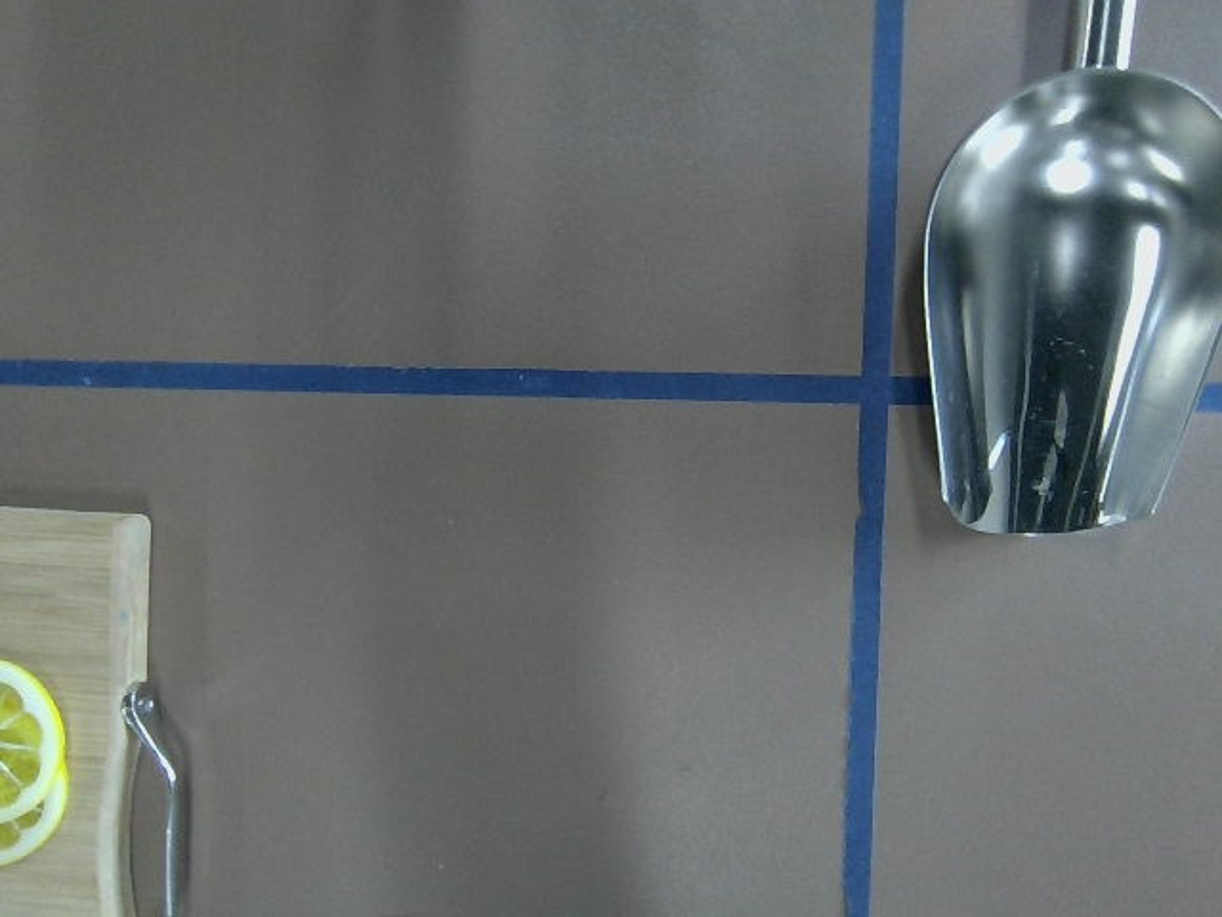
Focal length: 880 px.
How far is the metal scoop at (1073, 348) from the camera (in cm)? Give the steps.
Physical size ~ 14.4 cm
Edge pixels: (1073, 71), (1073, 530)
Apparent size = 530 - 71 = 459 px
Depth = focal length * physical size / apparent size = 880 * 14.4 / 459 = 27.6 cm
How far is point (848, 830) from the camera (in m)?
0.32
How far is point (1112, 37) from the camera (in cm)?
26.6
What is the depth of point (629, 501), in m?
0.32
